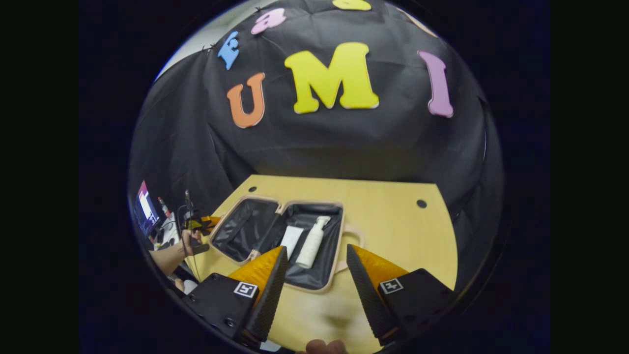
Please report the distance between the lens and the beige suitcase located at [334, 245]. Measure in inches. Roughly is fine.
The depth is 18 in.
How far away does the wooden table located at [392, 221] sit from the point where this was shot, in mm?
Approximately 521 mm.
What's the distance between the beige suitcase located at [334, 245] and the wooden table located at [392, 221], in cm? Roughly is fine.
Around 24 cm.
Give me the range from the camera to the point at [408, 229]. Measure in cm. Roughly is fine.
I'd estimate 47 cm.
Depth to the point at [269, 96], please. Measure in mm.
That's 592 mm.
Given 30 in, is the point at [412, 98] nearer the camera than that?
Yes.
